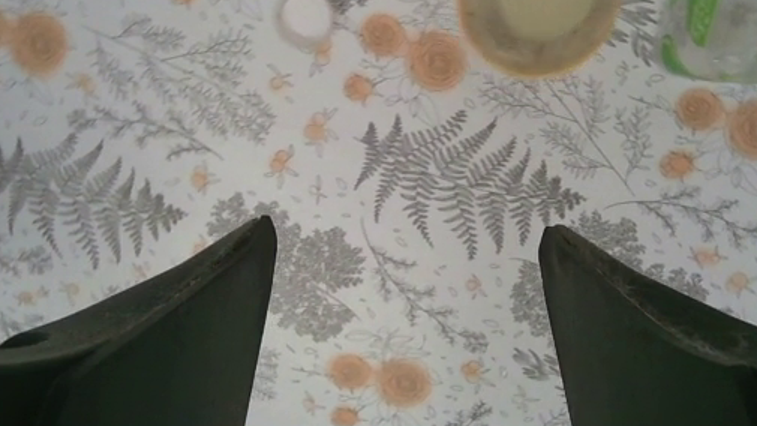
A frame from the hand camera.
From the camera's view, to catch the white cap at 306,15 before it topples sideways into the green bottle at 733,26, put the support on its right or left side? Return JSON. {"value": "right"}
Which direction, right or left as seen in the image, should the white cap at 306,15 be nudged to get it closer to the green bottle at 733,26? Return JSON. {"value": "right"}
